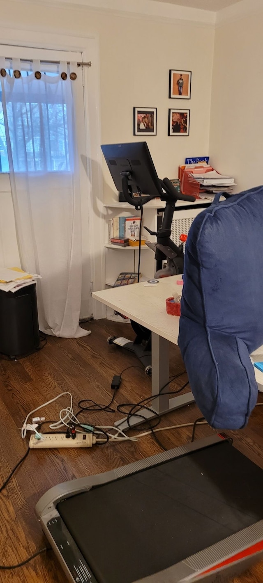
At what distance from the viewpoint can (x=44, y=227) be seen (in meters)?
3.14

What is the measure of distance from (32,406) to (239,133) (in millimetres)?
2625

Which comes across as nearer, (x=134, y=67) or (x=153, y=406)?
(x=153, y=406)

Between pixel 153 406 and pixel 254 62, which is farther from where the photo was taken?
pixel 254 62

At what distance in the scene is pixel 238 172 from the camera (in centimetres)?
360

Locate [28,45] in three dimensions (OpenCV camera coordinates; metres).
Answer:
(-0.67, -1.60, 2.85)

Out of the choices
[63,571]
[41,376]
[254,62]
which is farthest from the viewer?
[254,62]

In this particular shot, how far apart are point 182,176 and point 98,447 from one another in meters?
2.41

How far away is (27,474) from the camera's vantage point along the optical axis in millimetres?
1913

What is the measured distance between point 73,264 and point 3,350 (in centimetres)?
80

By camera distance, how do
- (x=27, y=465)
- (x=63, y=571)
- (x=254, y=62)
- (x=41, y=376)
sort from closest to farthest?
(x=63, y=571)
(x=27, y=465)
(x=41, y=376)
(x=254, y=62)

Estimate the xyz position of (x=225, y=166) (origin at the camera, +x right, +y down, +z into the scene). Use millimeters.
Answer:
(800, -1068, 3723)

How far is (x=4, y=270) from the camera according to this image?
9.93ft

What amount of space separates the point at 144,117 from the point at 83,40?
2.30 feet

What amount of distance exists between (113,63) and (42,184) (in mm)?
1049

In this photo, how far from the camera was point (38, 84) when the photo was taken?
2.88 m

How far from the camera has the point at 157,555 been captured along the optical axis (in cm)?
130

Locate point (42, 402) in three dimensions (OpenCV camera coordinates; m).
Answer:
(-0.50, 0.62, 2.45)

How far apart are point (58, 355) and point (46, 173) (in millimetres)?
1272

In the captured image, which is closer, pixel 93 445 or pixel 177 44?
pixel 93 445

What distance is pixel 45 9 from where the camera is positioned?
287 cm

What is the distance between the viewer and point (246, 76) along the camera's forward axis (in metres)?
3.37

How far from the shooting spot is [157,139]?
140 inches
